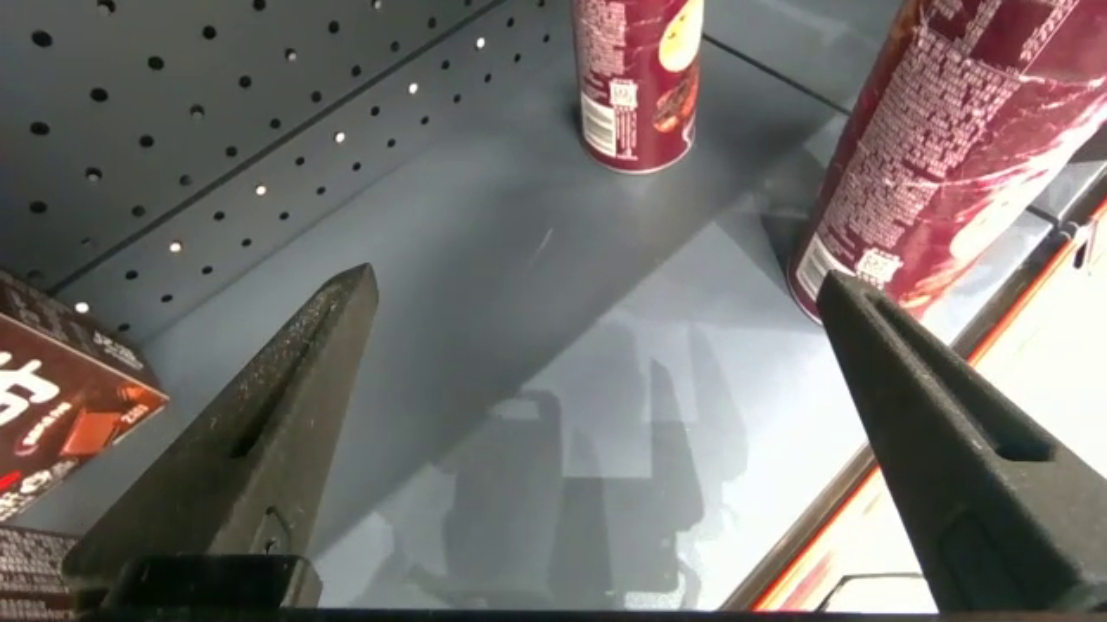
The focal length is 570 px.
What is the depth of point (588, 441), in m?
0.253
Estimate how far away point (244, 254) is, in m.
0.309
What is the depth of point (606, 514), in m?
0.237
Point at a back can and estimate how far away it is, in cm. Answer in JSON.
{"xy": [639, 83], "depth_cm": 26.8}
